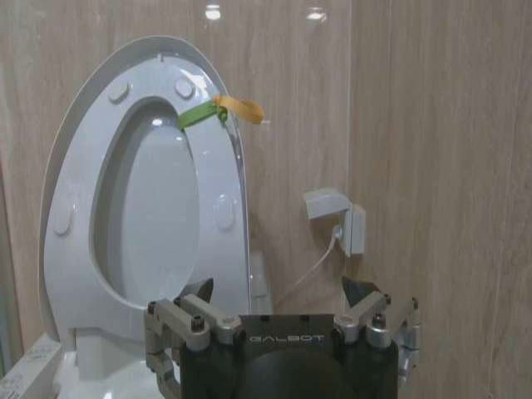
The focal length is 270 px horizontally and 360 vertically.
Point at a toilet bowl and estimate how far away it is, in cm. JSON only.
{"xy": [145, 212], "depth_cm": 56.4}
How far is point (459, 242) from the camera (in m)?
0.374
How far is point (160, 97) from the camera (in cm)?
53.8
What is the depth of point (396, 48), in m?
0.549
